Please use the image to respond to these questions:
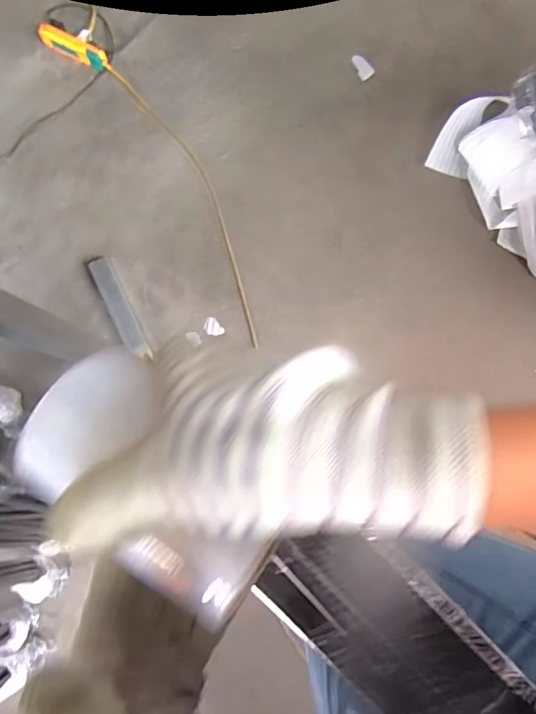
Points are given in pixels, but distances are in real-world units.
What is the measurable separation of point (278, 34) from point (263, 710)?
5.635 feet

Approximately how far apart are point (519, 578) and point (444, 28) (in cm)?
133.6

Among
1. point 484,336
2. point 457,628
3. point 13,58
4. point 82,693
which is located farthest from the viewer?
point 13,58

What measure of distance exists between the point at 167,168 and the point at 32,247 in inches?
15.39

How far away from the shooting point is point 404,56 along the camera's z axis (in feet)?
4.07

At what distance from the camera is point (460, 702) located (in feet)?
0.85

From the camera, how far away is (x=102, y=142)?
1.23 m

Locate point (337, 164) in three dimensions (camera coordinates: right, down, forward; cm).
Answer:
(17.3, -48.3, 118.9)

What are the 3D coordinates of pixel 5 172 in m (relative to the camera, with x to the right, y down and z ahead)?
(-0.662, -0.464, 1.194)

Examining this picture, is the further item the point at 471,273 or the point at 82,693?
the point at 471,273

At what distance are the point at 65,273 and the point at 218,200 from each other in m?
0.42

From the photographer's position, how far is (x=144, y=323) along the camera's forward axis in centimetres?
114.7

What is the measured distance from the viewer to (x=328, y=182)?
1181 mm

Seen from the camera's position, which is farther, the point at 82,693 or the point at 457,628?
the point at 457,628

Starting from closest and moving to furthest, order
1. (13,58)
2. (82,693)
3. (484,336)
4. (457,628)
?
(82,693) < (457,628) < (484,336) < (13,58)

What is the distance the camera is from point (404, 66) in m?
1.24

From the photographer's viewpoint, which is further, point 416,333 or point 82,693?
point 416,333

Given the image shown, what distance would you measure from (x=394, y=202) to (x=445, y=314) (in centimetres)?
30.5

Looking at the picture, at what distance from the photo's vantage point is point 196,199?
3.953 feet

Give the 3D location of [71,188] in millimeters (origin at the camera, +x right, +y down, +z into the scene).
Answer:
(-500, -430, 1206)

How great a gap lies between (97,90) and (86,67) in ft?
0.21

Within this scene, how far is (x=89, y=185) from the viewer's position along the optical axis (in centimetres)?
121.2

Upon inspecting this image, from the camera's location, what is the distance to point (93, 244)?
47.10 inches
